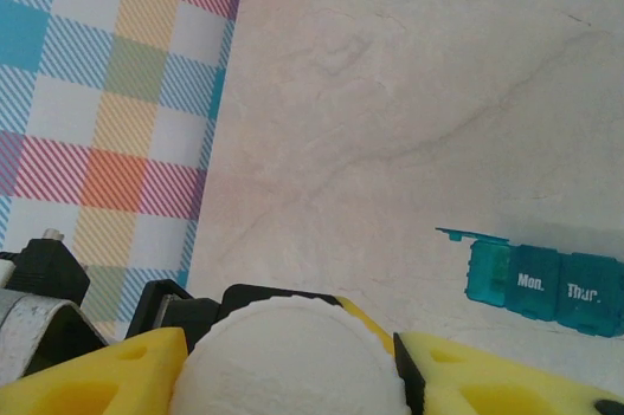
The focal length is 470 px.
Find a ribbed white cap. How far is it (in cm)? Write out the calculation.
Location: (289, 402)
Opposite edges: (178, 378), (400, 378)
Apparent size = 400 - 178 = 222 px
Physical size ≈ 3.8 cm
Distance from the camera = focal length × physical size / apparent size = 470 × 3.8 / 222 = 8.0 cm
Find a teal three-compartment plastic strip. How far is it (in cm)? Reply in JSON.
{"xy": [549, 290], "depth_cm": 25.3}
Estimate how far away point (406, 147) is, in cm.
38.9
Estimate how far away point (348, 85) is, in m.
0.466
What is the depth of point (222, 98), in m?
0.721
